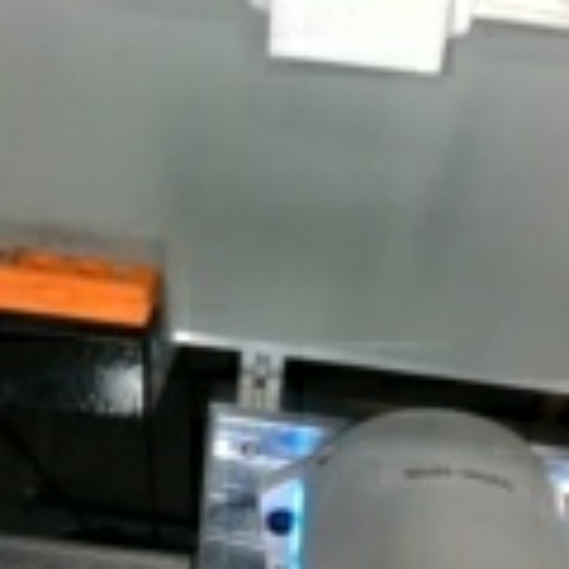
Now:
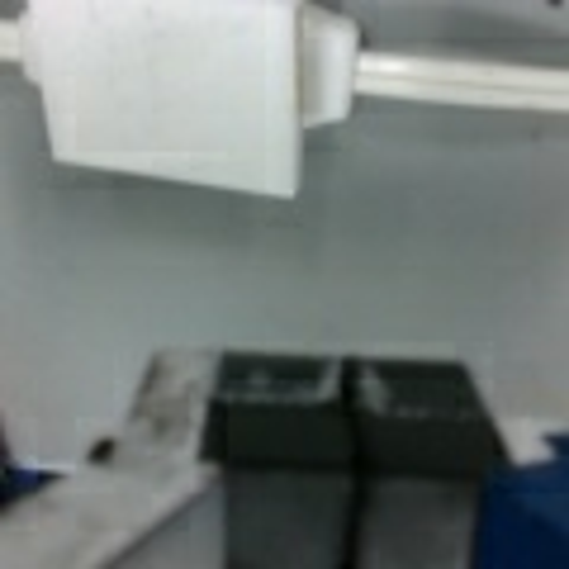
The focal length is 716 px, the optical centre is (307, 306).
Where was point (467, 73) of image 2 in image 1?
[553, 2]
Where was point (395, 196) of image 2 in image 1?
[489, 107]
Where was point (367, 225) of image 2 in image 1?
[466, 130]
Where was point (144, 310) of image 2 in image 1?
[288, 199]
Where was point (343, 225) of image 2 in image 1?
[448, 129]
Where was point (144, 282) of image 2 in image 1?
[292, 175]
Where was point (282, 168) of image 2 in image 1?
[430, 53]
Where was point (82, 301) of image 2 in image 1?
[243, 190]
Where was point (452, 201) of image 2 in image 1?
[531, 111]
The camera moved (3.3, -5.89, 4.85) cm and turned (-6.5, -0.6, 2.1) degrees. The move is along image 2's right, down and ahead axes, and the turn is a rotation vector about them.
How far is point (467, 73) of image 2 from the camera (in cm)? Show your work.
Same point in image 1: (553, 2)
Lens distortion: too large to triangulate
Depth ≈ 12.5 cm
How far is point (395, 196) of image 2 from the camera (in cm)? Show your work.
Same point in image 1: (489, 107)
Lens distortion: small
Without the rotation = (489, 107) rotated by (6.5, 0.6, -2.1) degrees = (495, 8)
Shift in y = 8 - 196 = -188 px
Pixels from centre = 8 - 306 = -298 px
Depth = (focal length * move down - pixels from centre * move ahead) / shift = (716 * (-5.89) - (-298) * 4.85) / (-188) = (-4217.24 - (-1445.3)) / (-188) = -2771.94 / (-188) = 14.7 cm
